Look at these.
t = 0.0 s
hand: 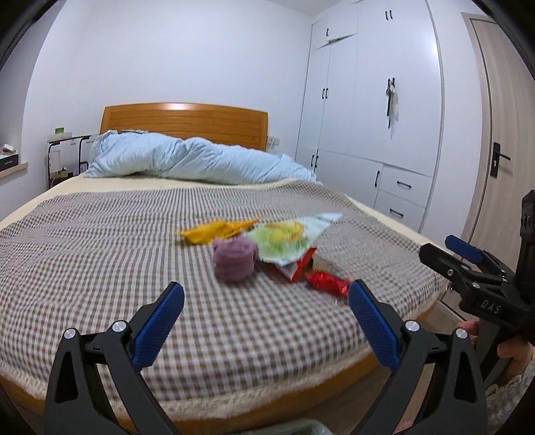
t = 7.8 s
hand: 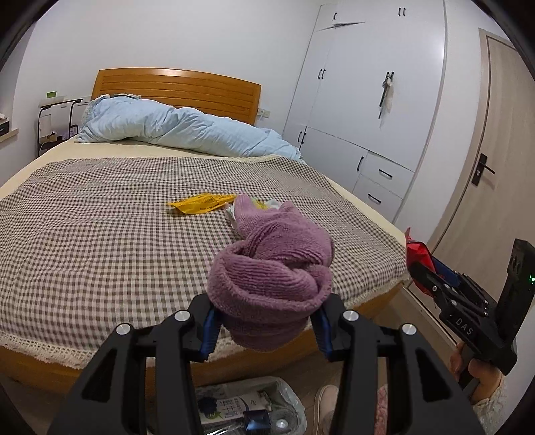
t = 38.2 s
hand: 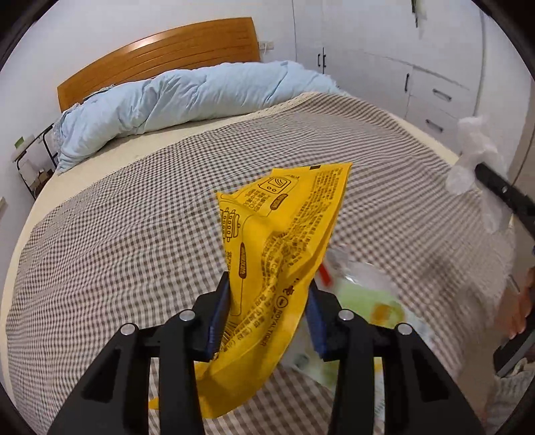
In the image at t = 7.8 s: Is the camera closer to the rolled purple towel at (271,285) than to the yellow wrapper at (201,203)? Yes
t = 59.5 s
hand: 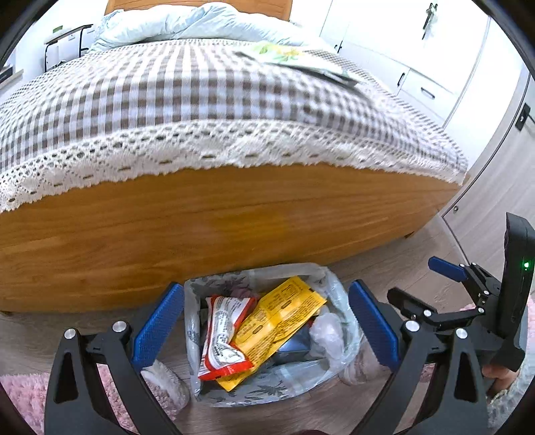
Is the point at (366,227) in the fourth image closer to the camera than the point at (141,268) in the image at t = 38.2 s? No
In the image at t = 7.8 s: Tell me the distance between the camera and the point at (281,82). 199.1cm
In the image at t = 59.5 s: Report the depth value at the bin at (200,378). 21.7cm
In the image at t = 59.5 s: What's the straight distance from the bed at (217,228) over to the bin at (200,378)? 21.1cm
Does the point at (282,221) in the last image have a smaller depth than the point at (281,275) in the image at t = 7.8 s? No
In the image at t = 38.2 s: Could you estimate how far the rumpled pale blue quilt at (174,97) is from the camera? 58.2cm
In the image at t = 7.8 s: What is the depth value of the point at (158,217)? 42.2cm
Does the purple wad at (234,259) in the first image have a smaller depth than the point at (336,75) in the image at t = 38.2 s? Yes
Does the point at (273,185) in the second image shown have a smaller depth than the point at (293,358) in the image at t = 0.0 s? No
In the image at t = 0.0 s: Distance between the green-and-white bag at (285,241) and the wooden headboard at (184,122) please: 192.4cm
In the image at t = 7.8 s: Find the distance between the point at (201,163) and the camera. 85.3cm
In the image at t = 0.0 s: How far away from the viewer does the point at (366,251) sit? 50.6cm
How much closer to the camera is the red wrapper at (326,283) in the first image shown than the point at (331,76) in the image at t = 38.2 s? 99.7cm
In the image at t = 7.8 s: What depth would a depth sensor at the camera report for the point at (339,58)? 143.0cm
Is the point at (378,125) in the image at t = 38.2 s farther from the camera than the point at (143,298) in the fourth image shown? Yes
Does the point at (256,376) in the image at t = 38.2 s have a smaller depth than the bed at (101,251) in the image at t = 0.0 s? Yes
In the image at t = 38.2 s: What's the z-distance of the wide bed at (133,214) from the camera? 38.0cm
